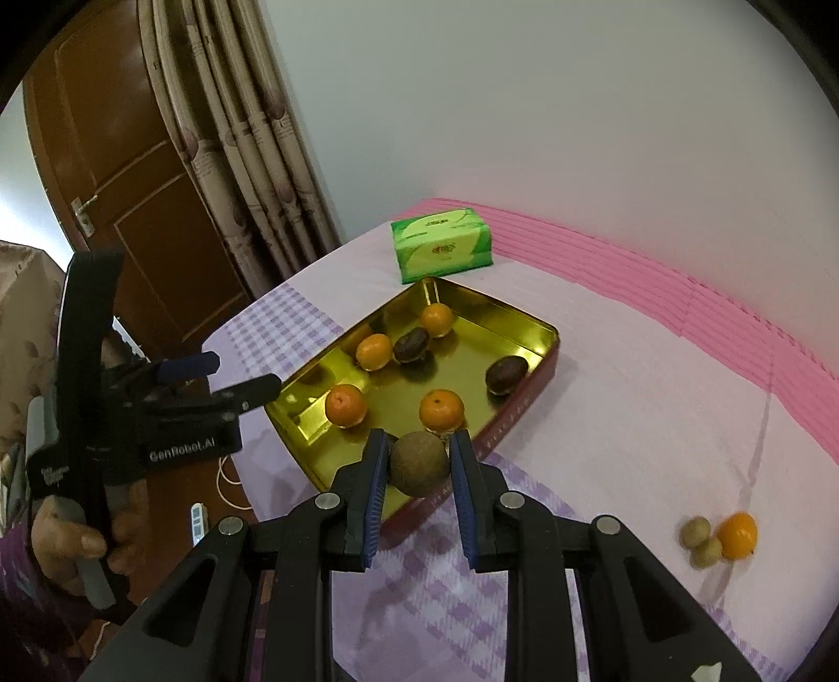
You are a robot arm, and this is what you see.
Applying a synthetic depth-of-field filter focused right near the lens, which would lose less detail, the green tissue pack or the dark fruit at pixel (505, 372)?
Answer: The dark fruit.
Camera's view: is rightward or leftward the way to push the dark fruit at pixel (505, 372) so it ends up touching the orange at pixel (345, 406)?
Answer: Leftward.
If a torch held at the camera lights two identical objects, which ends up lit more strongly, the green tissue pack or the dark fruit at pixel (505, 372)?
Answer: The dark fruit.
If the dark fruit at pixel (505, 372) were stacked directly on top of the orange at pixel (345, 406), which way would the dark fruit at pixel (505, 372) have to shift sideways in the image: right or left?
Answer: Left.
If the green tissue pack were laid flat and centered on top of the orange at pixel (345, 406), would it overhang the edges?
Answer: Yes.
